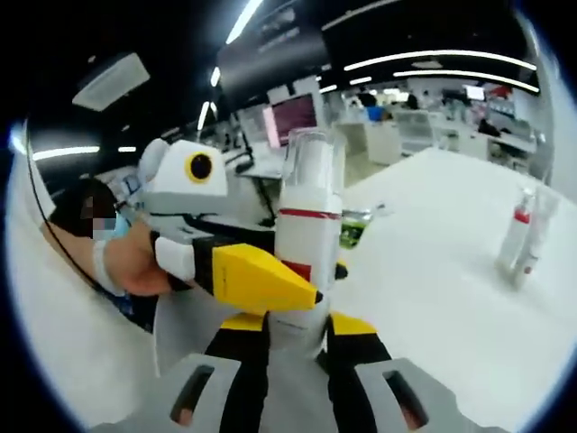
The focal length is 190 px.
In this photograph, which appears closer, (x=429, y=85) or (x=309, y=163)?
(x=309, y=163)

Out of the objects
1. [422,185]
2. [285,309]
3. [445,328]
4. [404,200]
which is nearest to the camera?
[285,309]

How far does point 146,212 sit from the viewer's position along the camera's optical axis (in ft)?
0.389

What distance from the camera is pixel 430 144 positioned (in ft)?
4.821

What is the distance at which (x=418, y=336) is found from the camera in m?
0.206

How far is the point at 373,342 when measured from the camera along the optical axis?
0.069m

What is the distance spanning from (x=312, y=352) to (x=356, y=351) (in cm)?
3.4

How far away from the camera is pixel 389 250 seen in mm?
371

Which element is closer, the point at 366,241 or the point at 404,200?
the point at 366,241

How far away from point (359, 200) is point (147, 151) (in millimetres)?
560

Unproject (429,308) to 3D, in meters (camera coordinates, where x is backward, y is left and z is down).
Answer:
(-0.235, -0.207, 0.132)

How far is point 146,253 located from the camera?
0.424 ft

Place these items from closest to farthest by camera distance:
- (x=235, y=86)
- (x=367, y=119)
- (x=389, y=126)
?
(x=235, y=86) < (x=389, y=126) < (x=367, y=119)

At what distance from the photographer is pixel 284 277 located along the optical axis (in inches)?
2.85

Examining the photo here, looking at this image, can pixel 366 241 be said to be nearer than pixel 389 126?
Yes

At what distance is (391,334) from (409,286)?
0.321 ft

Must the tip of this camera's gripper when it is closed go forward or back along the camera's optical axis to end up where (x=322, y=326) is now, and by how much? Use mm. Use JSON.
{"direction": "back", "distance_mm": 33}

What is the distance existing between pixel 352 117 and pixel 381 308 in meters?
3.314

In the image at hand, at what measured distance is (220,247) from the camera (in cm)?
8.0

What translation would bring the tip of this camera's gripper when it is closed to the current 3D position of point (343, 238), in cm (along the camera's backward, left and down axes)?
(-31.1, -9.0, -2.5)

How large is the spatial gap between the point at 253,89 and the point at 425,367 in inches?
37.86

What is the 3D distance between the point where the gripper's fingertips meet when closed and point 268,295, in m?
0.065

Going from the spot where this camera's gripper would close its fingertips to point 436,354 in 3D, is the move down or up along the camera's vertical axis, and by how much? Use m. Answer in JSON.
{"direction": "down", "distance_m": 0.125}

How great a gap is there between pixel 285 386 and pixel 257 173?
648mm

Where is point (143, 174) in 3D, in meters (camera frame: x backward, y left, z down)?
(-0.117, 0.133, -0.043)

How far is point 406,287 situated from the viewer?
0.936ft

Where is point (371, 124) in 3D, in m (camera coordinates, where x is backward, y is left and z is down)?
(-2.427, -1.064, -1.522)
